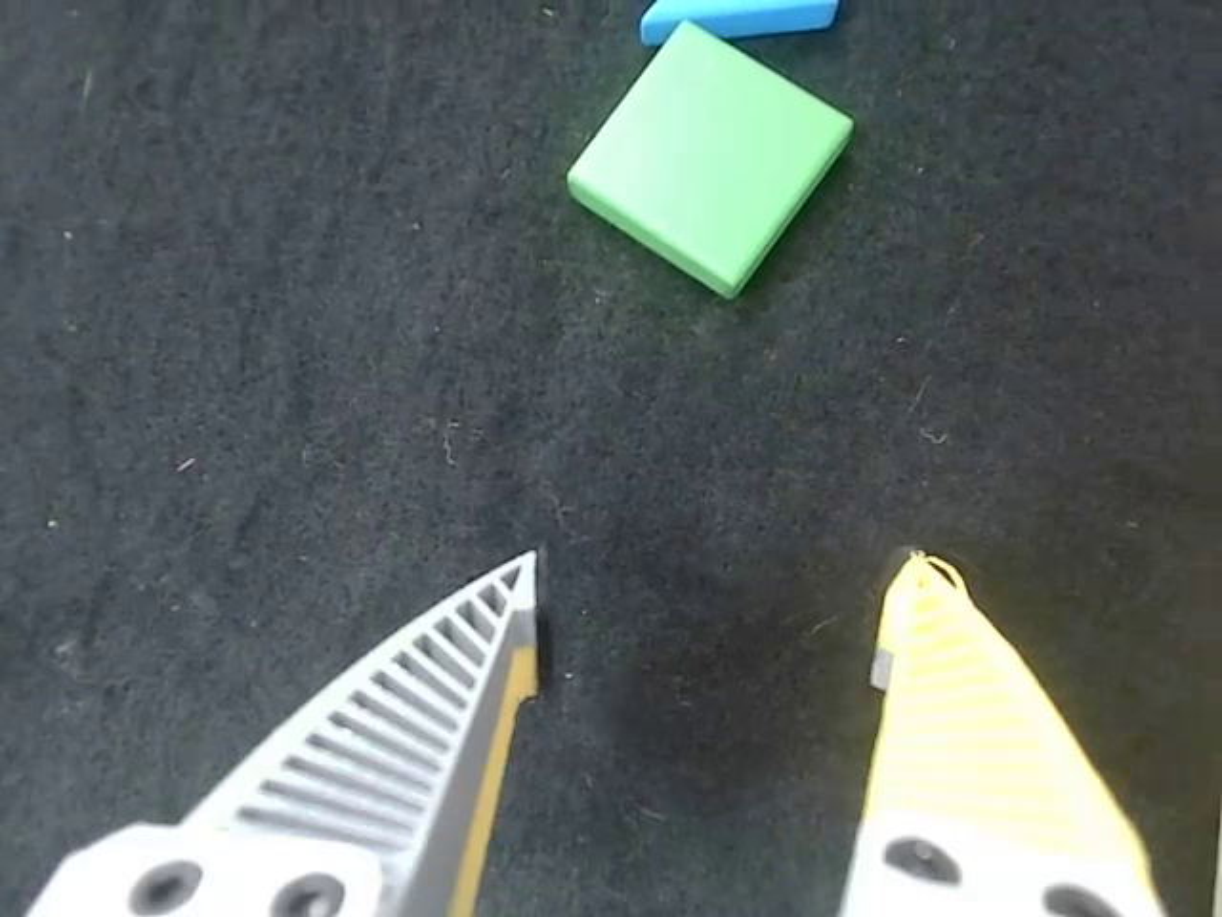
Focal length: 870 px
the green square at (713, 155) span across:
1.4 inches
